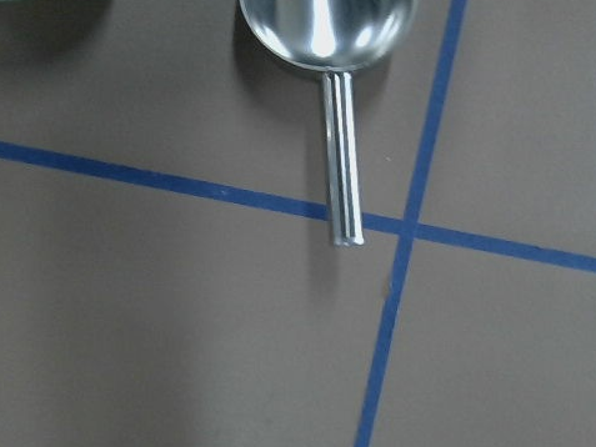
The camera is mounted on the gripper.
- point (509,160) distance from lens (cm): 36.9
- distance between point (512,210) and point (579,184) (cm): 4.7
- camera depth of point (579,184) (cm): 37.2
- depth to point (432,25) (cm): 36.4
- point (512,210) depth from viewpoint (cm): 37.0
- direct distance point (417,16)–point (509,160) (cm): 10.7
